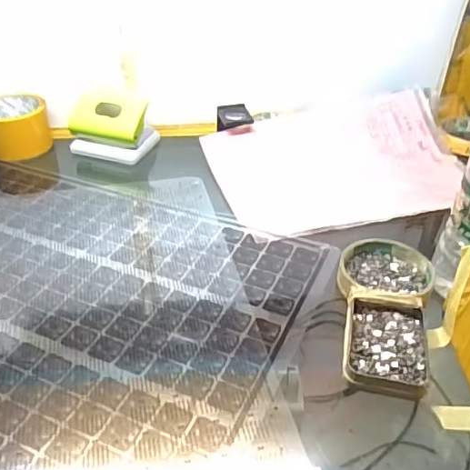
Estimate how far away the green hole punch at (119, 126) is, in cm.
68.9
